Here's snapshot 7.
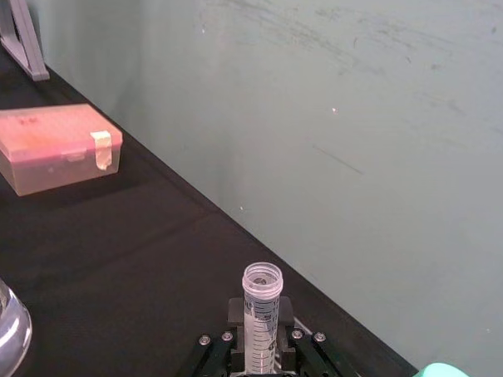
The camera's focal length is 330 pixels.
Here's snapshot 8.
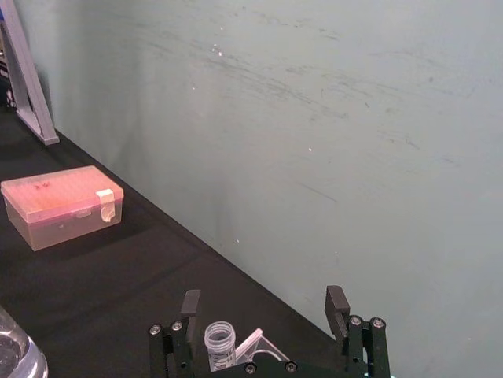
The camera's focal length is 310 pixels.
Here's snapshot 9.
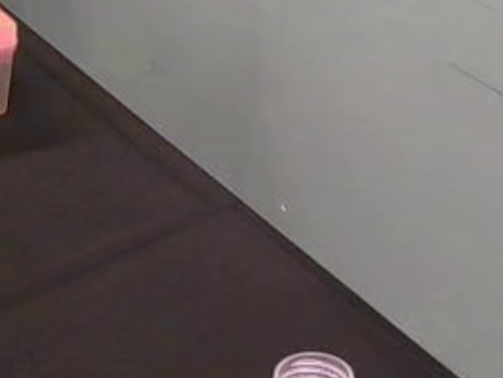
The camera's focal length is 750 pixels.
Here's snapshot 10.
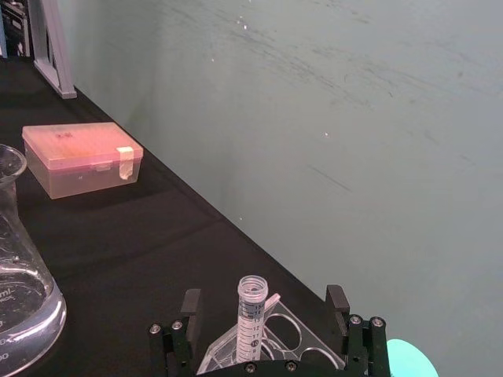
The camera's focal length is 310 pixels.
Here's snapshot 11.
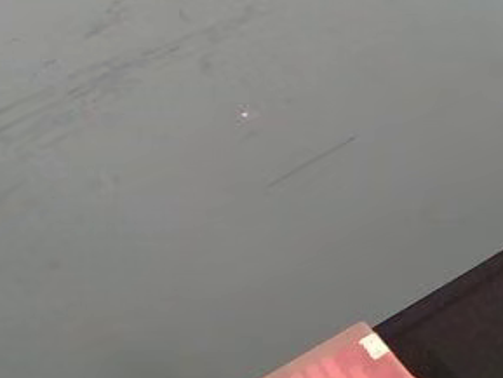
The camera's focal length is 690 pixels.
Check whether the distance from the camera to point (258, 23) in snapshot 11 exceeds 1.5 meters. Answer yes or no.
No.
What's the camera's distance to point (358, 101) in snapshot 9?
The picture puts point (358, 101) in snapshot 9 at a depth of 0.788 meters.
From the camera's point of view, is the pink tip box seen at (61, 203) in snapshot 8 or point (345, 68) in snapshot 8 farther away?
Of point (345, 68) in snapshot 8 and the pink tip box seen at (61, 203) in snapshot 8, the more distant from the viewpoint is point (345, 68) in snapshot 8.
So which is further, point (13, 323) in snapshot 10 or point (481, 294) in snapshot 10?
Between point (481, 294) in snapshot 10 and point (13, 323) in snapshot 10, the one that lies farther from the camera is point (481, 294) in snapshot 10.
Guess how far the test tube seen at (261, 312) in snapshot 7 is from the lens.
The camera depth at the test tube seen at (261, 312) in snapshot 7 is 0.144 meters.
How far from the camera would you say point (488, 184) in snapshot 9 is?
The camera depth at point (488, 184) in snapshot 9 is 0.711 meters.
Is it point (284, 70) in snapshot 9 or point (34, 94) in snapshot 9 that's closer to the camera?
Weighing point (284, 70) in snapshot 9 against point (34, 94) in snapshot 9 for camera distance, the nearer is point (34, 94) in snapshot 9.
